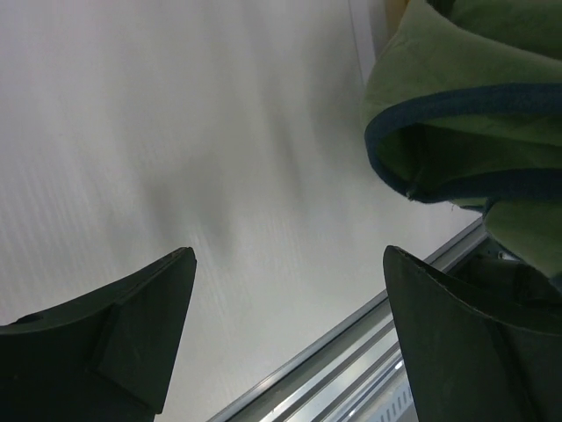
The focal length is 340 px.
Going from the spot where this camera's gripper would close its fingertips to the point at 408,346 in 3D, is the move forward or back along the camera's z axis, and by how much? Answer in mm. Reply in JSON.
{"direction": "back", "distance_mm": 31}

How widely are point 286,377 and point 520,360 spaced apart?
0.266m

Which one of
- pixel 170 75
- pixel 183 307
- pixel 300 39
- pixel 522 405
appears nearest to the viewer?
pixel 522 405

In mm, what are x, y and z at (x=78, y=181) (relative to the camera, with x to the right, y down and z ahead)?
(-117, -17, 193)

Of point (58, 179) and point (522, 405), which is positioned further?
point (58, 179)

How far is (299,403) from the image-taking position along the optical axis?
30.5 cm

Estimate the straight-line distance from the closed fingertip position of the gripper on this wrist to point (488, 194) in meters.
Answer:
0.114

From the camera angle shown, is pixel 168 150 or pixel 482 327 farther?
pixel 168 150

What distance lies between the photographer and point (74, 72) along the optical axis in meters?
0.189

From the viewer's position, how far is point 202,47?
0.236 m

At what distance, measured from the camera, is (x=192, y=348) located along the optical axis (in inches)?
9.42

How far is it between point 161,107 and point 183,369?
0.177m

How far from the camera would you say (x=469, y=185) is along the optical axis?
0.190 metres

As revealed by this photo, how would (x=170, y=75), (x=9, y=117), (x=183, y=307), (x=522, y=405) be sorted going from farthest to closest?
(x=170, y=75), (x=9, y=117), (x=183, y=307), (x=522, y=405)

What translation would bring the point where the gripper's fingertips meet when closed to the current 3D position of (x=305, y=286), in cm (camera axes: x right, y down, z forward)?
(1.6, 4.7, 15.4)

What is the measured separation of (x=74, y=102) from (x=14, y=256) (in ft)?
0.290

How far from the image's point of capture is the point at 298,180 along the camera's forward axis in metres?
0.294

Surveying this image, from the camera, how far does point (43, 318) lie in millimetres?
74

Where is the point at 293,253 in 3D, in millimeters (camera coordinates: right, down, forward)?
(7, 36, 294)

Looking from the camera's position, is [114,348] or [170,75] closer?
[114,348]

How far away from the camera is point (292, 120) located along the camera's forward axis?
289mm

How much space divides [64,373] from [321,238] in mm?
261

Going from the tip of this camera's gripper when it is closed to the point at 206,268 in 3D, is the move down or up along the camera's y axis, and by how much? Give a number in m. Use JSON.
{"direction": "down", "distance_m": 0.021}

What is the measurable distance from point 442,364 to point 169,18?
0.242 m

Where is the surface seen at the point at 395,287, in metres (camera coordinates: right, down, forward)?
(0.042, 0.029, 0.132)

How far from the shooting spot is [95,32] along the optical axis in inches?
7.69

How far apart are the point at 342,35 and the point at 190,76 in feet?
0.550
